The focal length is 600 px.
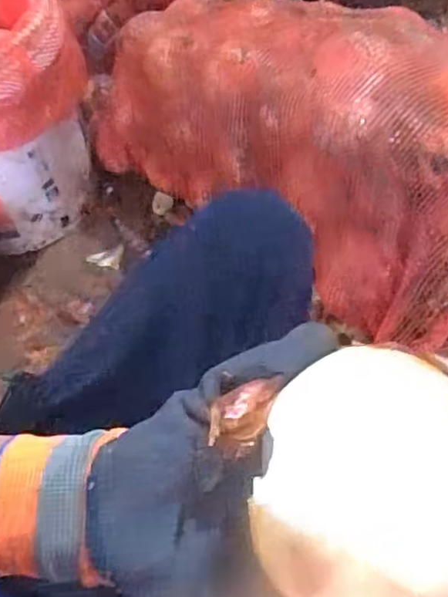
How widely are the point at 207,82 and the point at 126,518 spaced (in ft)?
1.873

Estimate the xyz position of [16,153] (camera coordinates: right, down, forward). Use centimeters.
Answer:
(-25.4, -18.3, 74.2)

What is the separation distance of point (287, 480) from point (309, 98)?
0.505 m

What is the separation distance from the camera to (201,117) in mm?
763

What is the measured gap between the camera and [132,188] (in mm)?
901

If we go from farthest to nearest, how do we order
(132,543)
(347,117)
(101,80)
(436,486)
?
(101,80), (347,117), (132,543), (436,486)

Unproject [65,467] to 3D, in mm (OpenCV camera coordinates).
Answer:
(-68, 72, 274)

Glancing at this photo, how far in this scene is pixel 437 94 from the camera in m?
0.618

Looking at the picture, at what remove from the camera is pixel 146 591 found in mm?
260

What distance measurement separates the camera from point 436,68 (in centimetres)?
64.2

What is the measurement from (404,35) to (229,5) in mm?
264

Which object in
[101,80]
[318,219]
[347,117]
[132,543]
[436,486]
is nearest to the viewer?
[436,486]

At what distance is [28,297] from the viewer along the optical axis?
87.3 centimetres

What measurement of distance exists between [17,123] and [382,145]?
17.07 inches

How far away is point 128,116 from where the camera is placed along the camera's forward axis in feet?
2.755

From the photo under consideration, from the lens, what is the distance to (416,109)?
60.1cm

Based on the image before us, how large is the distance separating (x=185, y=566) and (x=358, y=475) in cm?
8.9

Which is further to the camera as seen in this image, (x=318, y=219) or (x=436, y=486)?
(x=318, y=219)

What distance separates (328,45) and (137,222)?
40.4 cm

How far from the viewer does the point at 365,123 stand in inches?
23.41

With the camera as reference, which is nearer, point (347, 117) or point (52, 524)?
point (52, 524)

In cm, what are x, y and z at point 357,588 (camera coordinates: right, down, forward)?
(4.2, 8.9, 19.3)

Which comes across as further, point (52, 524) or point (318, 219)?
point (318, 219)
